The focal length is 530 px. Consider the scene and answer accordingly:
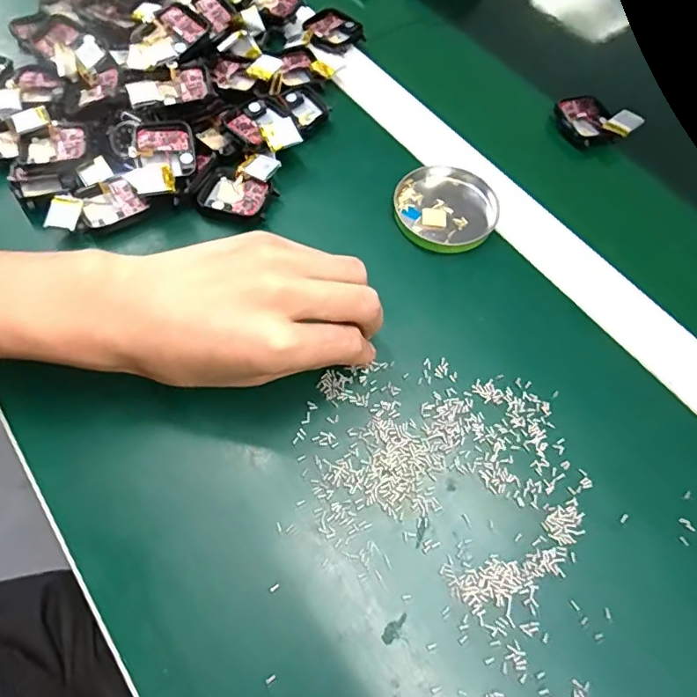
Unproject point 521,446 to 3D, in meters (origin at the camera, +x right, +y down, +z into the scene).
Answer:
(0.089, 0.051, 0.272)

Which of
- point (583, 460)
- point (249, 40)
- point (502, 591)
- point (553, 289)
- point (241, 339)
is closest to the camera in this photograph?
point (241, 339)

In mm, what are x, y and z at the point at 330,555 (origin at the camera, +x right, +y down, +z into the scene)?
(-8, 96, 245)

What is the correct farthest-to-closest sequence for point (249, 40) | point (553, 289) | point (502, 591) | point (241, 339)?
point (249, 40)
point (553, 289)
point (502, 591)
point (241, 339)

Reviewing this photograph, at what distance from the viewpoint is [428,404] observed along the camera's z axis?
28.1 cm

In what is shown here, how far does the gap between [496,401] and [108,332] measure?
19.5 centimetres

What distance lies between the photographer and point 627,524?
25.5 cm

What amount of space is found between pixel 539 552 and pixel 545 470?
0.040 metres

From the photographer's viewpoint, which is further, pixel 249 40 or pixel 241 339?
pixel 249 40

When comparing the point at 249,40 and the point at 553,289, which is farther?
the point at 249,40

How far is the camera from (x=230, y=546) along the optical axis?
0.246 meters

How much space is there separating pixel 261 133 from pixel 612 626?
0.330m

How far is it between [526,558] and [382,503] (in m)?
0.071

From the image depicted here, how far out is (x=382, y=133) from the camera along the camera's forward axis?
15.05 inches

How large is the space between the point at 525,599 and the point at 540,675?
0.029 m

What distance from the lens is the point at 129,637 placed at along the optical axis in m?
0.229

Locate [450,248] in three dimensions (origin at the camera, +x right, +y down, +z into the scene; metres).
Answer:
(0.064, -0.063, 0.331)

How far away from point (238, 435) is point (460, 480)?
115mm

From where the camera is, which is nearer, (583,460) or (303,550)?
(303,550)

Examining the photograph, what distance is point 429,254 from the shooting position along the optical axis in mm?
330

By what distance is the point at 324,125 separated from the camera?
0.375 meters

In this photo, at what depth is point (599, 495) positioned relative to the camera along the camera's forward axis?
0.262m

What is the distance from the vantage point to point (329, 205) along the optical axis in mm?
342
